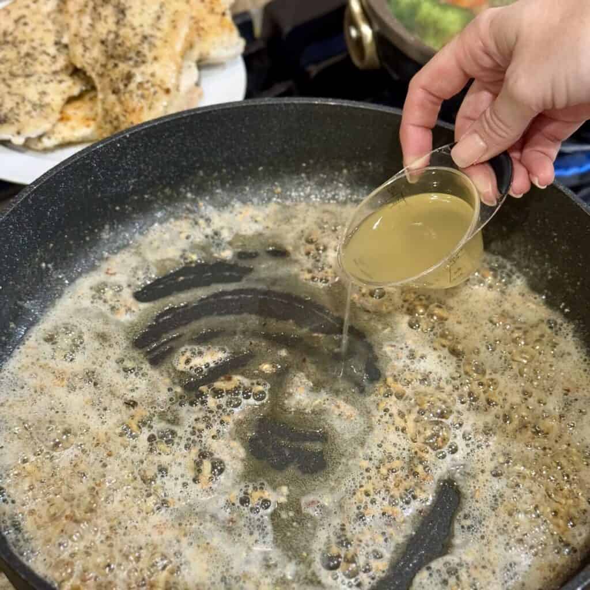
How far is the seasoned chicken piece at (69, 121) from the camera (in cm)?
43.6
